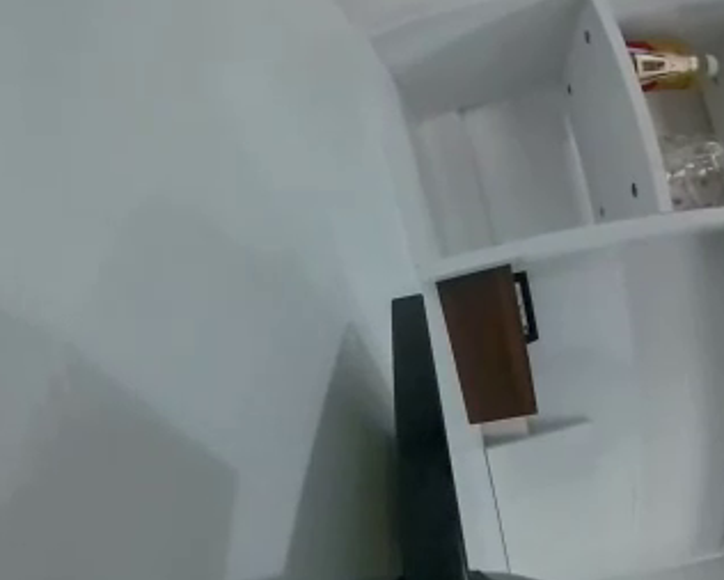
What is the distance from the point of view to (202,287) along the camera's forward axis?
9.4 centimetres

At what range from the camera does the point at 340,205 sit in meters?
0.203

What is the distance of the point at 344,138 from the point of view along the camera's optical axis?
24.2 centimetres

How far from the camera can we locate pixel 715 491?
1.209ft

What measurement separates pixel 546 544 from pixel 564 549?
0.148 ft

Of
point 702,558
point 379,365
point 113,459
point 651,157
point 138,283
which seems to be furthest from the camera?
point 702,558

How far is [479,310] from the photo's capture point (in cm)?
41.9

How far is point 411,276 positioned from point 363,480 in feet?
0.698

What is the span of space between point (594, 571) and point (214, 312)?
826 millimetres

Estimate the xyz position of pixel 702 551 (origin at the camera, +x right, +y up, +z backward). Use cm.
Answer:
(70.7, -50.1, -35.8)

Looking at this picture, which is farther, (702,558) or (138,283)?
(702,558)

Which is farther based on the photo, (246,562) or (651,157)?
(651,157)

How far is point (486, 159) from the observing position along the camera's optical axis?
0.545m

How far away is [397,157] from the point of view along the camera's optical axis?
0.381m

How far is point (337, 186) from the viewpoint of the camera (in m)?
0.207

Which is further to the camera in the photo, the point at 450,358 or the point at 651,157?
the point at 450,358

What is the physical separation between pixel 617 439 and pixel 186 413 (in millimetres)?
653

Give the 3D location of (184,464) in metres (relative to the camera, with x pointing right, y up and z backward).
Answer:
(-0.041, -0.036, -0.069)

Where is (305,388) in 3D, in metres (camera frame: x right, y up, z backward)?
(-0.021, -0.034, -0.121)

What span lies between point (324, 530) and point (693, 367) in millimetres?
654

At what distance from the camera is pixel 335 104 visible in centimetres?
24.2

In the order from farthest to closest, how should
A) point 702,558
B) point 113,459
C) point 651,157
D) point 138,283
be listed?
point 702,558 > point 651,157 > point 138,283 > point 113,459

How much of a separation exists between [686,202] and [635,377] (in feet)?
1.079
